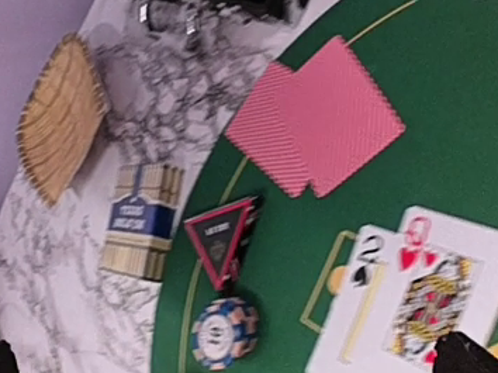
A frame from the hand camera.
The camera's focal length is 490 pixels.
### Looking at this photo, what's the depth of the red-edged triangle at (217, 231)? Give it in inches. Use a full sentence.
Seen from the camera, the red-edged triangle at (217, 231) lies at a depth of 12.2 inches.

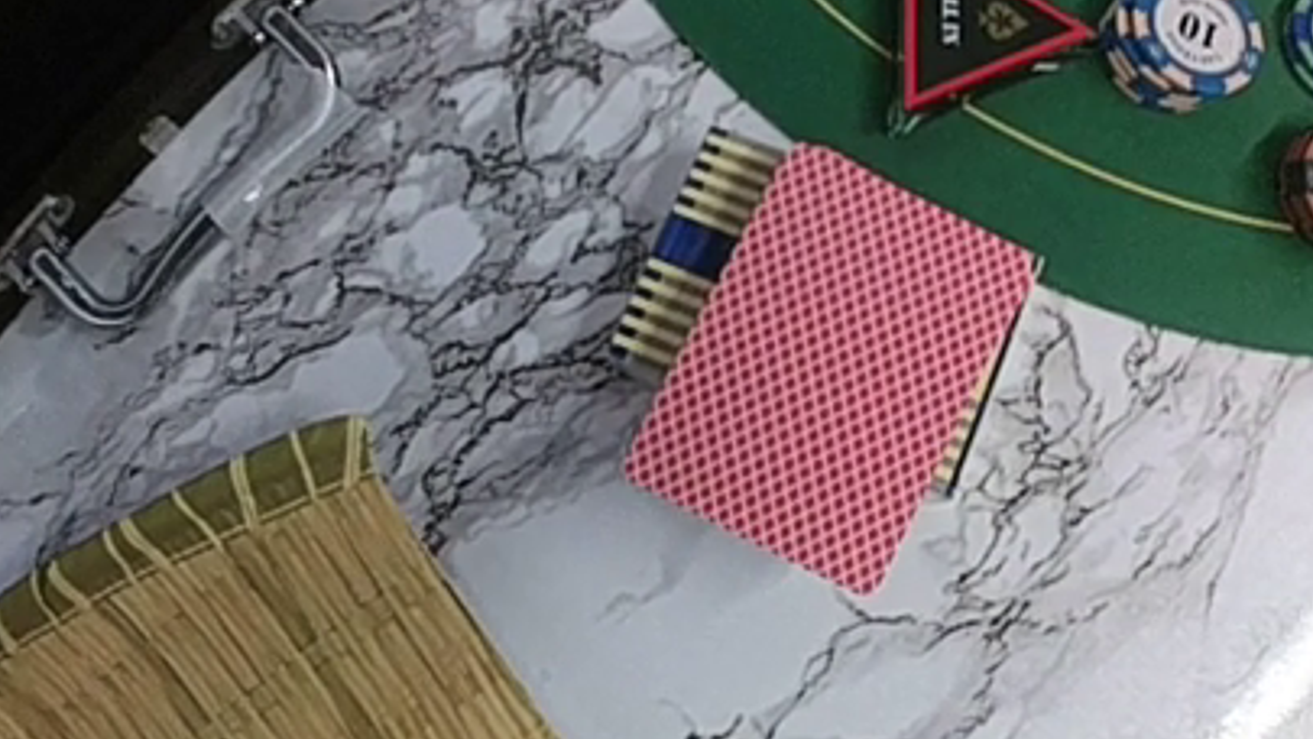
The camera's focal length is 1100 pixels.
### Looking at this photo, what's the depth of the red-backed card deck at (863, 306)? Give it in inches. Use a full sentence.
Seen from the camera, the red-backed card deck at (863, 306) lies at a depth of 9.7 inches.

